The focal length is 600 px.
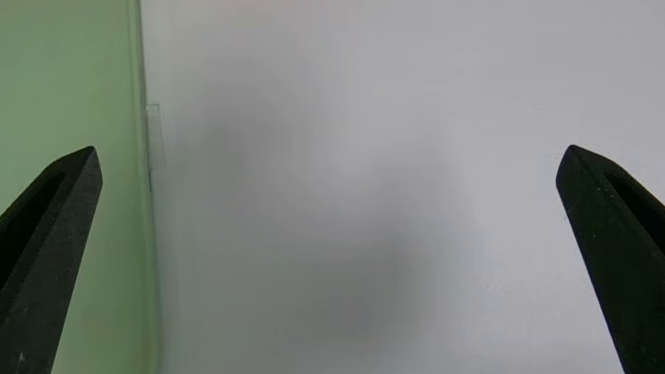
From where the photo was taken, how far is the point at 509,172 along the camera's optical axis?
0.795ft

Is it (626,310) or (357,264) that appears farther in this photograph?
(357,264)

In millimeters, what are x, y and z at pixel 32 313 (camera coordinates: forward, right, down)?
(82, -43, 18)

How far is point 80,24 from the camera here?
280 mm

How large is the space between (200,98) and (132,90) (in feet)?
0.107

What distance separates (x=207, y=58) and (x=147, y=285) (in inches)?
4.11

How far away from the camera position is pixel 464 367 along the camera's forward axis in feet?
0.744

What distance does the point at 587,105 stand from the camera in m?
0.245

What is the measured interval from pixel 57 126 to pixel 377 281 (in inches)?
6.37

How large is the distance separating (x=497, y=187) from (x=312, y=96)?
0.084 meters

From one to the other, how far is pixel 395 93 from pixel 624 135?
88 millimetres

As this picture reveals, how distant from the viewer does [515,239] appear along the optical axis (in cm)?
23.6

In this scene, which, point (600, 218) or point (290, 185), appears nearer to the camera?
point (600, 218)

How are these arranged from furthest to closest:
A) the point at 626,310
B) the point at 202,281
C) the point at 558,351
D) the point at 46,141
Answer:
the point at 46,141 > the point at 202,281 > the point at 558,351 > the point at 626,310

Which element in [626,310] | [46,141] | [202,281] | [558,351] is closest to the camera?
[626,310]

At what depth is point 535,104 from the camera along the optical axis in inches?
9.75

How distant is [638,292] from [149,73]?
23.0 centimetres

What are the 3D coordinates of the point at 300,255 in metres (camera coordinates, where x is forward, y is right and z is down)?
(0.243, -0.014, 0.028)

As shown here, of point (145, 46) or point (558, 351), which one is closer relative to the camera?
point (558, 351)

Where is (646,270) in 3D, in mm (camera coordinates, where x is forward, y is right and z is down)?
(92, 46, 12)

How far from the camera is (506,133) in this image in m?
0.246

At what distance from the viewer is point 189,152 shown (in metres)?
0.259

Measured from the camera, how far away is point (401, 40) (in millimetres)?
261
